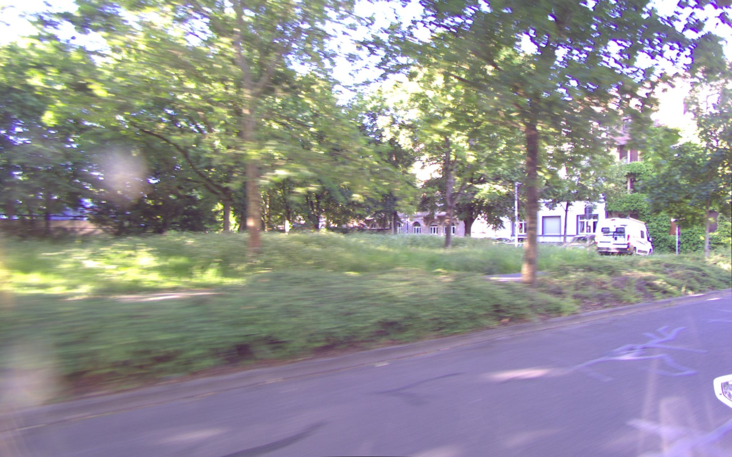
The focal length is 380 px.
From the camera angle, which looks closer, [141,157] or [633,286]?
[633,286]

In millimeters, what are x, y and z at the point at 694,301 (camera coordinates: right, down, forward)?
(7660, 1582, 8838)

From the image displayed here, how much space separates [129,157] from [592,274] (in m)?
21.3

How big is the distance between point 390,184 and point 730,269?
11.1 meters

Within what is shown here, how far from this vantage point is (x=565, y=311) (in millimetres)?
7132

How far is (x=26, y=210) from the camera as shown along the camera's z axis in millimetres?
29608

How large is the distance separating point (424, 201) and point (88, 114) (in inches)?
1209

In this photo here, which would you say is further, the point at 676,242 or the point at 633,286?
the point at 676,242

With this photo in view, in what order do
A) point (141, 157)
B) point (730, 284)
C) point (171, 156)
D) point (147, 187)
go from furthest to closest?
point (147, 187) > point (141, 157) > point (171, 156) > point (730, 284)

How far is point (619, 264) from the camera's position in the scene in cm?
1047

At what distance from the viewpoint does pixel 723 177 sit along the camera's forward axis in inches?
502

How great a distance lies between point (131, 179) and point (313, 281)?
1963 centimetres

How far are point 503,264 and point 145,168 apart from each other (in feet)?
66.1

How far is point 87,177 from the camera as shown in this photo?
21.5m

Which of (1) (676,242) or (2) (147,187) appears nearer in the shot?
(2) (147,187)

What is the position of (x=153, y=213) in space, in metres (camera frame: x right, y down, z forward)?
(-12.35, -1.01, 21.56)

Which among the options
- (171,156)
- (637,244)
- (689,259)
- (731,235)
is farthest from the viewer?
(731,235)

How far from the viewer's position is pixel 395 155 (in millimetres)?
32006

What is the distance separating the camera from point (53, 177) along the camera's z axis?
19.1m

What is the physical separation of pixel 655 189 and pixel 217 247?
1635 centimetres

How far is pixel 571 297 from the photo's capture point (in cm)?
804

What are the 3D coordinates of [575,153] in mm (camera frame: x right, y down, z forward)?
(4978, -1803, 9060)

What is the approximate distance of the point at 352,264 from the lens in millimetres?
11981
